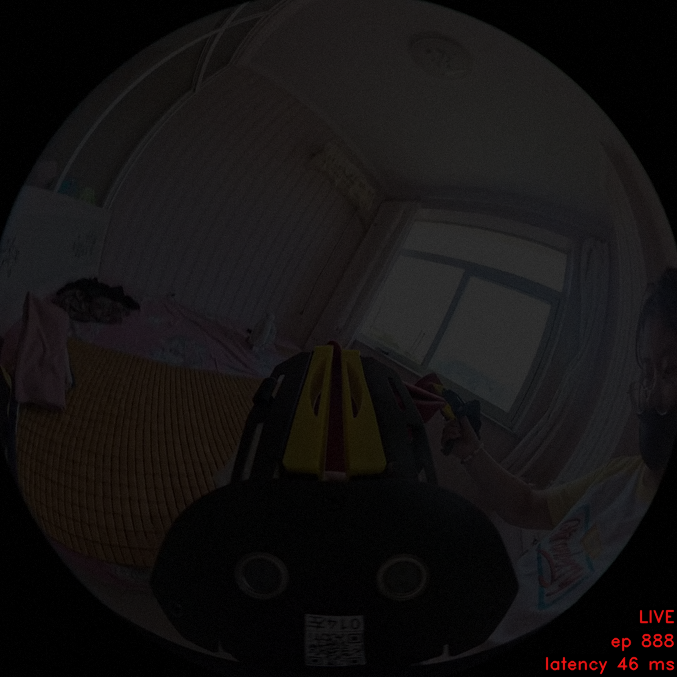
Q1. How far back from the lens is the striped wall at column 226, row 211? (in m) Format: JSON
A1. {"answer_m": 1.91}

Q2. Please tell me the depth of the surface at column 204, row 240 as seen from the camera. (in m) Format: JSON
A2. {"answer_m": 1.92}

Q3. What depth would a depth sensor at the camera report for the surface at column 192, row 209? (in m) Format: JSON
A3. {"answer_m": 1.63}

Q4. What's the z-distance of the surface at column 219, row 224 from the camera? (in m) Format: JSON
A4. {"answer_m": 1.95}

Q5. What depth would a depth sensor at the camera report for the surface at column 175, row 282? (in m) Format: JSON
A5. {"answer_m": 1.90}

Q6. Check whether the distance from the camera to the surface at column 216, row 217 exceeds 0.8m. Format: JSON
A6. {"answer": true}

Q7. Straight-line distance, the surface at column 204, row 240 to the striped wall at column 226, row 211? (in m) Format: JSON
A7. {"answer_m": 0.46}

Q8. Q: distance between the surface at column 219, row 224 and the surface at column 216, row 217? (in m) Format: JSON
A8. {"answer_m": 0.10}

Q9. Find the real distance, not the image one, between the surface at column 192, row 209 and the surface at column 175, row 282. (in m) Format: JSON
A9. {"answer_m": 0.93}

